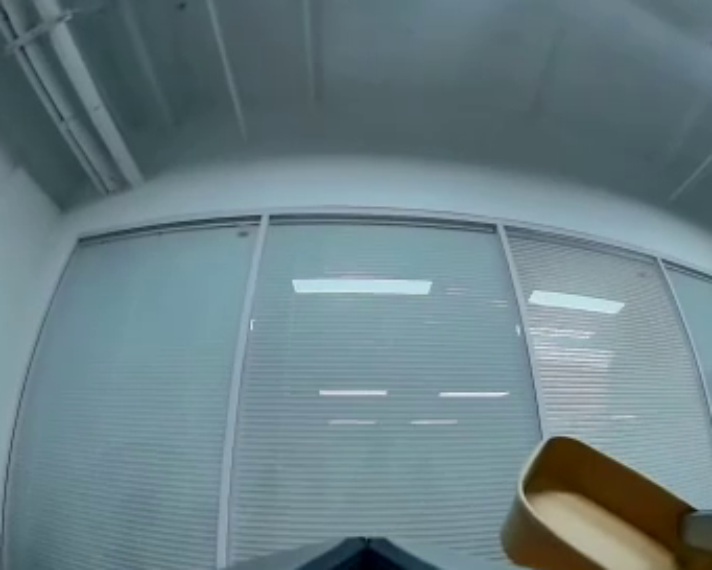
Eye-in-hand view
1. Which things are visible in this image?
The image shows a yellowish-brown open container, large glazed panels with blinds, reflected lights, pale walls, a ceiling with pipes, and a dark tip at the bottom edge.
2. For my depth test, please say which of point (491, 232) and point (128, 458) is the farther object.
point (491, 232)
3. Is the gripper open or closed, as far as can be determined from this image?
It cannot be determined with certainty, because only a small dark tip is visible at the bottom edge.
4. Answer this for the image: point (362, 353) closer to the camera than the tray at (608, 520)?
no
5. Distance from point (464, 431) to the tray at (608, 520) in mm? Just the number.
822
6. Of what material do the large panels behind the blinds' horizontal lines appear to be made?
They appear to be glass.
